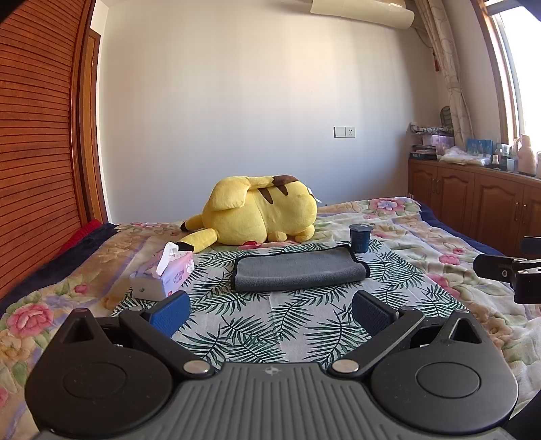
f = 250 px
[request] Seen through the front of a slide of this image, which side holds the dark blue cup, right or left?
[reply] Right.
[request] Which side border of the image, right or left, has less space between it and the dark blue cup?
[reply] Right.
